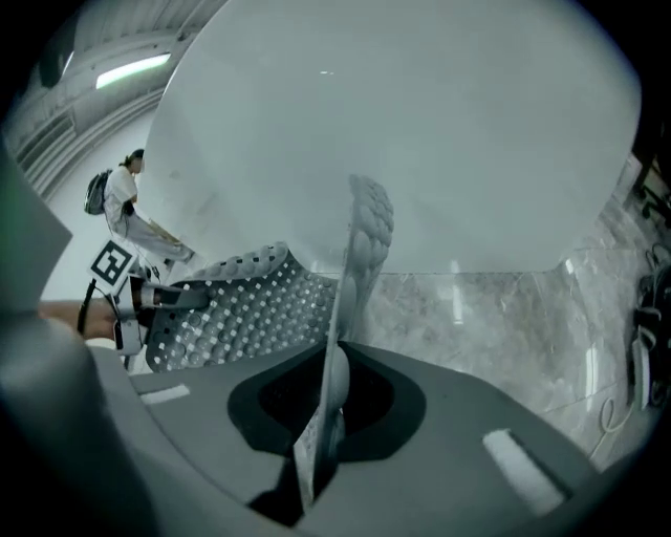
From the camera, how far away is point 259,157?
19.3 cm

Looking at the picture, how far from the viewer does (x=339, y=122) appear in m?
0.140

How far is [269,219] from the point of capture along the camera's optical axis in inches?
12.56

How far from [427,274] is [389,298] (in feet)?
0.374

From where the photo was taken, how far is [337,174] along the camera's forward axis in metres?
0.201

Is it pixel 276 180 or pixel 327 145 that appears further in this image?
pixel 276 180

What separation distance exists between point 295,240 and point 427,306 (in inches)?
13.56

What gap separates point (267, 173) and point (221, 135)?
0.301ft

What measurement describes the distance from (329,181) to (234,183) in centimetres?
17.8

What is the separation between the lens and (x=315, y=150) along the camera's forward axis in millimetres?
175

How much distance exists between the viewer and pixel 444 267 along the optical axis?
12.94 inches

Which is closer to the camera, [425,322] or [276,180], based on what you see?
[276,180]

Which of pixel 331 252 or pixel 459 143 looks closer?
pixel 459 143

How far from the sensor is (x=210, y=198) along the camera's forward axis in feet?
0.934

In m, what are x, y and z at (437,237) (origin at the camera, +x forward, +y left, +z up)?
(0.258, -0.190, 0.051)

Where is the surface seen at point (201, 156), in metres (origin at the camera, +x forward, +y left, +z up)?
(0.191, 0.225, 0.185)

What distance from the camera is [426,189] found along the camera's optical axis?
18.8 centimetres
